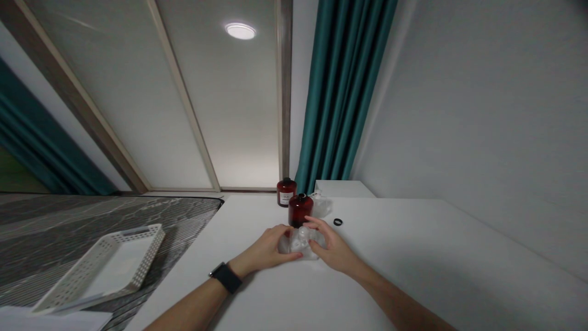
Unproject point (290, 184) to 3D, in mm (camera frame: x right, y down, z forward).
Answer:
(-12, 80, 509)

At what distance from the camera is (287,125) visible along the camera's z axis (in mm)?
1197

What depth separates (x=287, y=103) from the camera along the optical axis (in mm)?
1084

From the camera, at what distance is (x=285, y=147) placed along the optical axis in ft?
4.360

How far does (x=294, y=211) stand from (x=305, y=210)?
1.25 inches

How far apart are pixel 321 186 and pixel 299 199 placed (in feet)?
3.184

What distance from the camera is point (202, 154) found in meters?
1.488

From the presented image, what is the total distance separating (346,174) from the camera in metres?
1.362

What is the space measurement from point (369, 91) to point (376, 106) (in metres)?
0.288

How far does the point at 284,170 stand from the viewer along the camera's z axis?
1486 millimetres

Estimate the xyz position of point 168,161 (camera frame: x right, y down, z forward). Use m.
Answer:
(-1.414, -0.095, 1.628)

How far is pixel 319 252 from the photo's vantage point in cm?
28.5

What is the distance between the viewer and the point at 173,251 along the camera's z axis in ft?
1.844

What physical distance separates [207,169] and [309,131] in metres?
1.288

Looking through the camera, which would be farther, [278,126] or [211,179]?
[211,179]

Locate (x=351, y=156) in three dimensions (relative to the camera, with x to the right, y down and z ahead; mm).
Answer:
(495, -132, 1230)

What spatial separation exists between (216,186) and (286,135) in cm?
132.9

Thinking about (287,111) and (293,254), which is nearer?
(293,254)

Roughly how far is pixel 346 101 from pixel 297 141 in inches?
20.10

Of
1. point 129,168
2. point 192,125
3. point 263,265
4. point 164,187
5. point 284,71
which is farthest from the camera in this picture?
point 164,187

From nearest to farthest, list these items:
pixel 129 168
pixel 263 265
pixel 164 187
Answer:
pixel 263 265 < pixel 129 168 < pixel 164 187

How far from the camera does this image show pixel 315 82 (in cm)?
90.4

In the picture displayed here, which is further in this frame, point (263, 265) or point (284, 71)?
point (284, 71)
